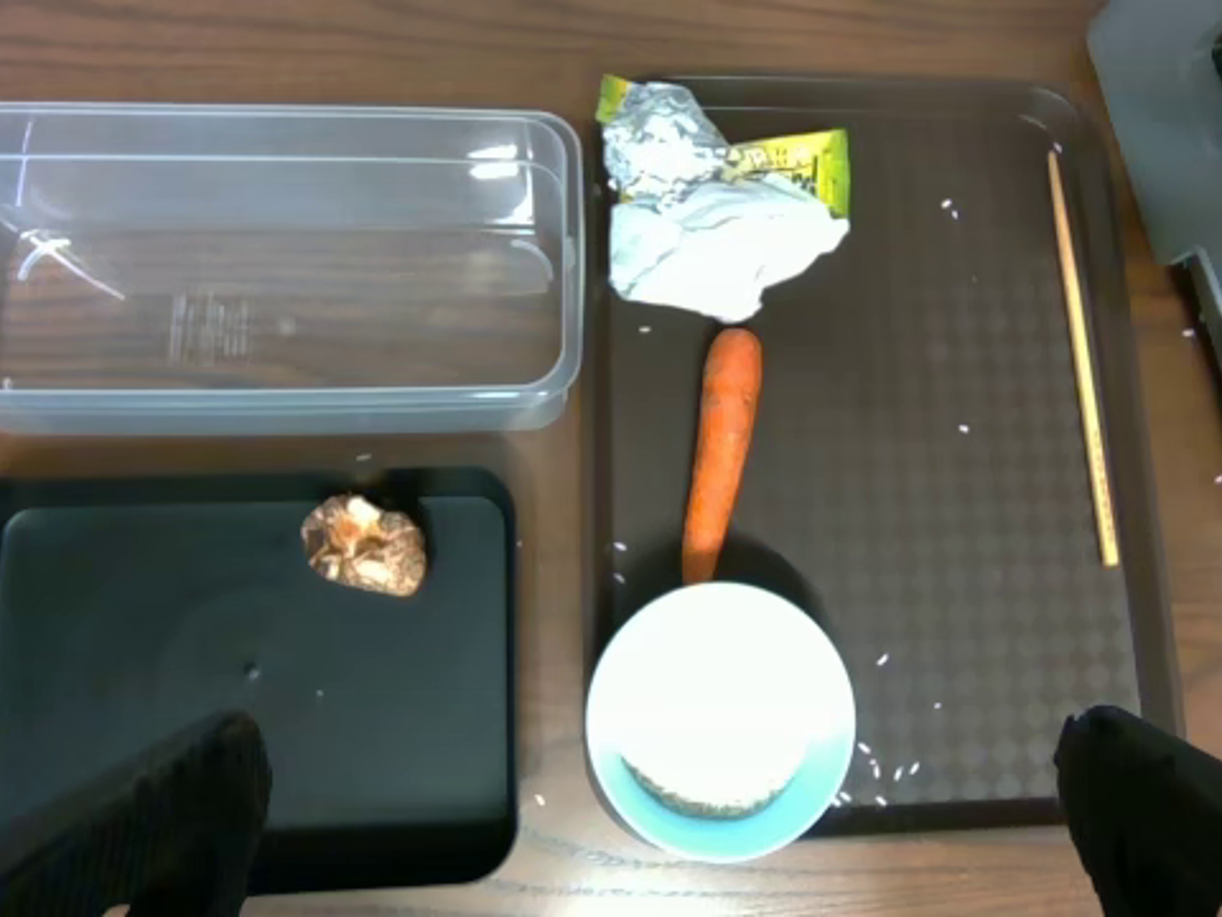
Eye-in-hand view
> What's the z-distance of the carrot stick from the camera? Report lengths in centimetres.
Around 41.8 cm
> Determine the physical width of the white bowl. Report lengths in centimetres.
Around 12.0 cm
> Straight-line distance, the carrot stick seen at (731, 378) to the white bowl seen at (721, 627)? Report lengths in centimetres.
Around 12.4 cm
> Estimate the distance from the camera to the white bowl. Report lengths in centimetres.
Around 38.3 cm
